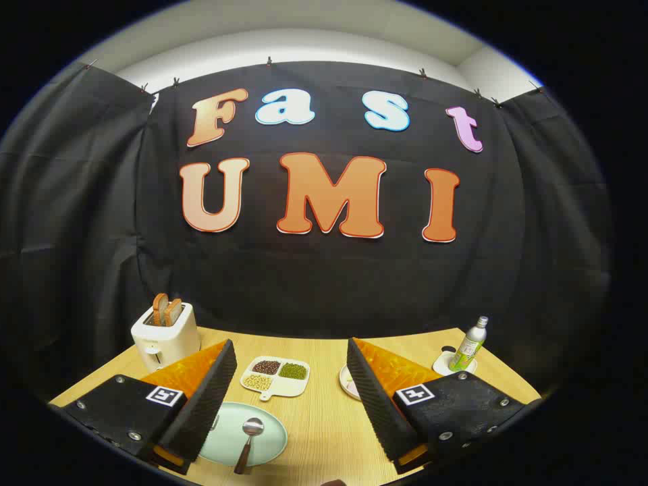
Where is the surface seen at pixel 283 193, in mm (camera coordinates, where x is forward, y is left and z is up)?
(721, 132, 193)

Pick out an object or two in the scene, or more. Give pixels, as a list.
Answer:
- round pale-green plate [267,445]
- pale wooden worktop [328,418]

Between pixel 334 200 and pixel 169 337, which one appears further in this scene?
pixel 334 200

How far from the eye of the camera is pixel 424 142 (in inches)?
27.62

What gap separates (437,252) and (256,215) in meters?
0.674

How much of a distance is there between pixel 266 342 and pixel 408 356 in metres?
0.467

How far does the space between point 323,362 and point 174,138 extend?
1127 millimetres

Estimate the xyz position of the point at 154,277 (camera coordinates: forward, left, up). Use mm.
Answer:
(729, 715, -162)

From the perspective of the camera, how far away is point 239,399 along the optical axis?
0.347 meters

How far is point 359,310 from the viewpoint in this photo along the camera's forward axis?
0.774 m

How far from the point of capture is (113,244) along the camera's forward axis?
0.604 meters

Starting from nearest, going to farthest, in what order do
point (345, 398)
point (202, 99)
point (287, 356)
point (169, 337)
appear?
point (169, 337), point (345, 398), point (287, 356), point (202, 99)

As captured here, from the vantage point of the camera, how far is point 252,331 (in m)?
0.781

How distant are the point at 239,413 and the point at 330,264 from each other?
58.5 centimetres

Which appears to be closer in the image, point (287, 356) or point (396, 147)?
point (287, 356)

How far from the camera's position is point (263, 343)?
2.117 feet

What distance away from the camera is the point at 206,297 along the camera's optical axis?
2.518 ft

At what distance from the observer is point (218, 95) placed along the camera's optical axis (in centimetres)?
66.7
